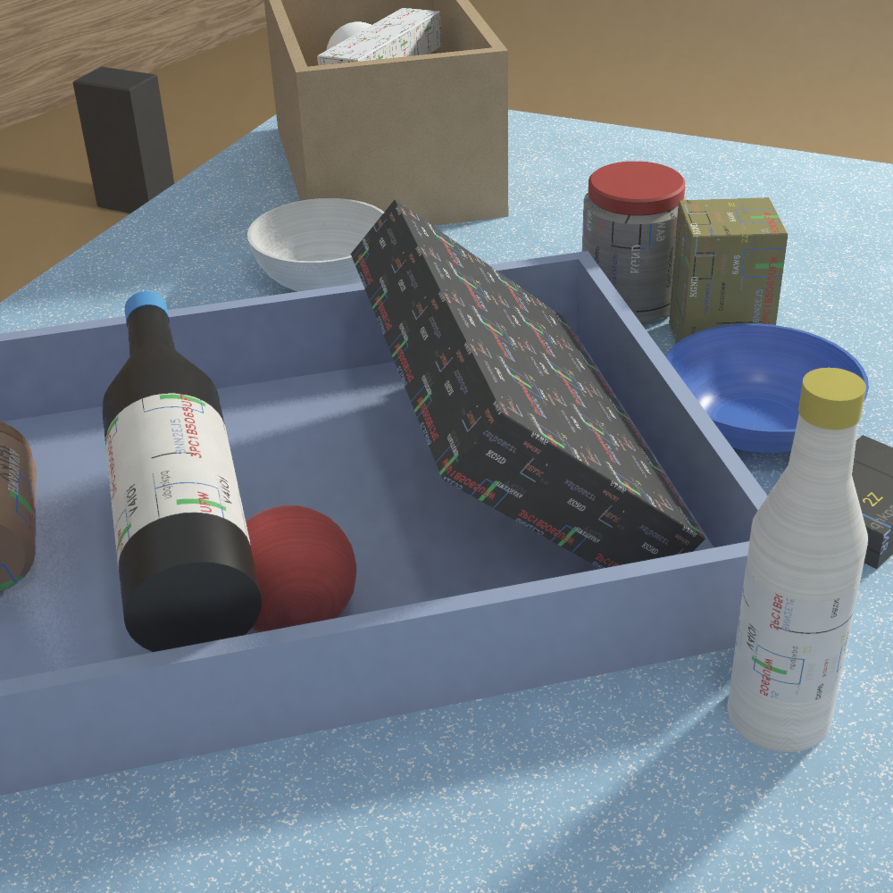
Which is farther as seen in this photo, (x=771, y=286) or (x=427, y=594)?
(x=771, y=286)

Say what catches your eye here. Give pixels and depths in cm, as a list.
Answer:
- bowl (312, 240): 126.5 cm

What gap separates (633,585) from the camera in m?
0.774

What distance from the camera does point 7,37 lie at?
368.3 cm

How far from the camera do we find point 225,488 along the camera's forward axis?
2.544 feet

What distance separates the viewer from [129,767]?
2.489 feet

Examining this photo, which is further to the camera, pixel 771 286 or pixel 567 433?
pixel 771 286

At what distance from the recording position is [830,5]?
4.467 metres

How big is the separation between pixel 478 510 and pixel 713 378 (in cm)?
24.2

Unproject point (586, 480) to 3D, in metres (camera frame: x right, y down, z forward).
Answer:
(0.084, 0.021, 0.794)

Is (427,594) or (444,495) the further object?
(444,495)

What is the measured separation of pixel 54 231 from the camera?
3.217 metres

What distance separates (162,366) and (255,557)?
0.144 meters

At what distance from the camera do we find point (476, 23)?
1.304 metres

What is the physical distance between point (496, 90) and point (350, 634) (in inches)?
27.09

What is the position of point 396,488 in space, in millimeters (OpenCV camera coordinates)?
(-37, 31, 965)

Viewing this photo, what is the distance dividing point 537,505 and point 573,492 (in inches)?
0.93

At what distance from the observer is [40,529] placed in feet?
3.078
